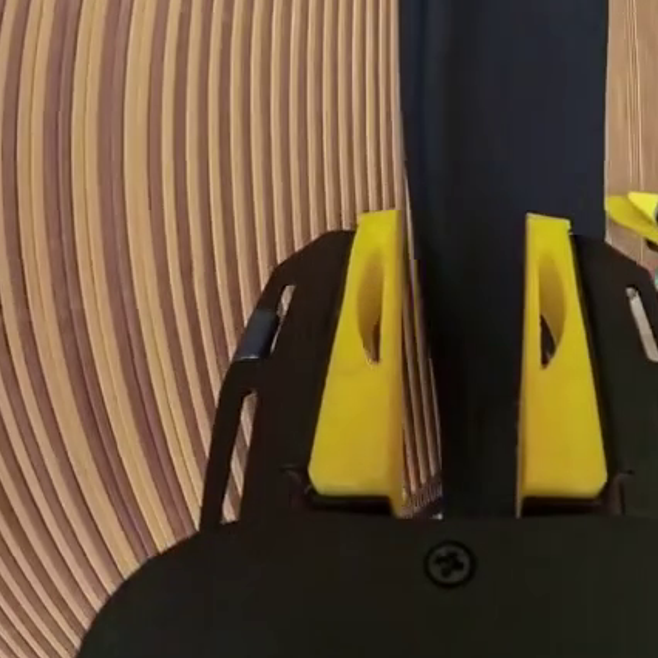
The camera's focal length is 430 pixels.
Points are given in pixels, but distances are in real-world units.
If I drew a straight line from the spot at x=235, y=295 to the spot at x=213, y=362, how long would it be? 3.4 cm
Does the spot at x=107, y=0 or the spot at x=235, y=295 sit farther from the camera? the spot at x=235, y=295
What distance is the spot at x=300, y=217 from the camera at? 22.7 cm
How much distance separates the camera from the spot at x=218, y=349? 21.9 cm
